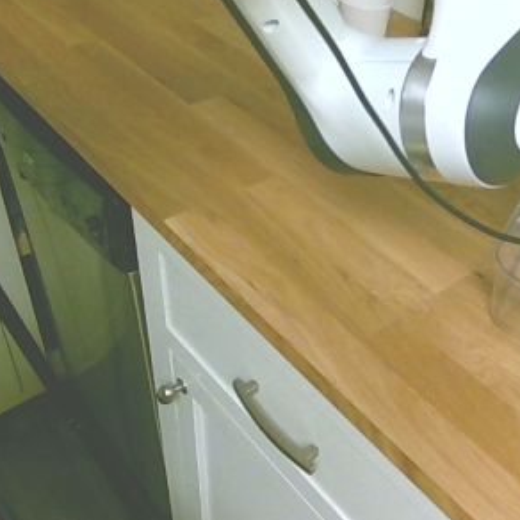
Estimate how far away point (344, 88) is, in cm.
46.4
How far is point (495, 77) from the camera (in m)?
0.403
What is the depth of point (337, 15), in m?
0.463
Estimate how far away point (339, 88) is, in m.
0.465
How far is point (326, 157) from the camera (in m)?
0.499
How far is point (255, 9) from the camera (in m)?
0.409
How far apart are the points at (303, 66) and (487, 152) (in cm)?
13.2
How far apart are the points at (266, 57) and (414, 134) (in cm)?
11.0
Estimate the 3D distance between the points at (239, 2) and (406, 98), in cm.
11.4
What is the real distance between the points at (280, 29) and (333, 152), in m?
0.099
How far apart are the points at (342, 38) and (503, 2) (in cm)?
11.2
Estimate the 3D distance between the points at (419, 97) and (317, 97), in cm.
7.9
